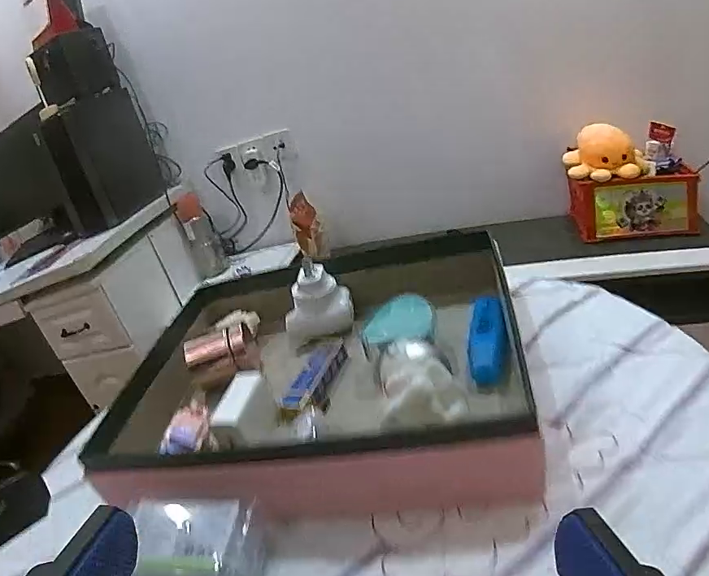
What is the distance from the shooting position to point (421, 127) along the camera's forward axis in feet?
4.339

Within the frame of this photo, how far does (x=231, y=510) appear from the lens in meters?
0.243

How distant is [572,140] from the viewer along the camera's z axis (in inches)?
49.02

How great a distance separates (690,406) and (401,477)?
0.184 m

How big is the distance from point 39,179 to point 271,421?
151.9cm

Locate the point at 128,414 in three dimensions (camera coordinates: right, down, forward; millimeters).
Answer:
(-169, 90, 338)

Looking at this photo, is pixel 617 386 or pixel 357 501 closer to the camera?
pixel 357 501

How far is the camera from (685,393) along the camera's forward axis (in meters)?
0.259

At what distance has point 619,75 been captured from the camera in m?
1.129

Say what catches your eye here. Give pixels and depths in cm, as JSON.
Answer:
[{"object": "pink box", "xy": [319, 477], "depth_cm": 24.4}]

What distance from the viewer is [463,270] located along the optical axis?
1.402ft

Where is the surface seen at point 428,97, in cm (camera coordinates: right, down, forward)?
(19.8, -52.0, 127.8)

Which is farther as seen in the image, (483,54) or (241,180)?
(241,180)

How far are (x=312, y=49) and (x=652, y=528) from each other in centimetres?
135.0

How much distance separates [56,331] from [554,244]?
1.316 metres

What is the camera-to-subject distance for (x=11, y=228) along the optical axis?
1520 mm

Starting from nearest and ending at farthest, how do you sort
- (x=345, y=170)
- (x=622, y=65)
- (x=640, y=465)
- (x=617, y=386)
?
(x=640, y=465)
(x=617, y=386)
(x=622, y=65)
(x=345, y=170)

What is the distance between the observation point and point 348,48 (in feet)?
4.114
